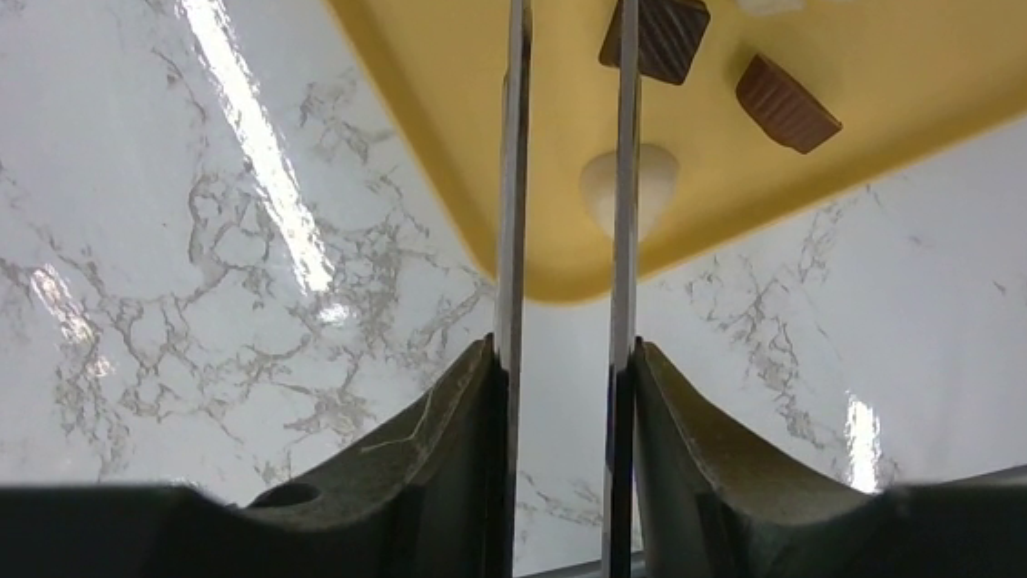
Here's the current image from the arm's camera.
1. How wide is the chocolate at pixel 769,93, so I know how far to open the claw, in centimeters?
1.7 cm
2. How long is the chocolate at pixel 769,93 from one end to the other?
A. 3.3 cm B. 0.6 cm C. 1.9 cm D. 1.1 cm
A
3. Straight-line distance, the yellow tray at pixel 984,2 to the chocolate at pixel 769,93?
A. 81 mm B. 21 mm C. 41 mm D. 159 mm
A
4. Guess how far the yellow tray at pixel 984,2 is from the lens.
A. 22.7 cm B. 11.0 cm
A
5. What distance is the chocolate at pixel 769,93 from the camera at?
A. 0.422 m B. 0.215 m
B
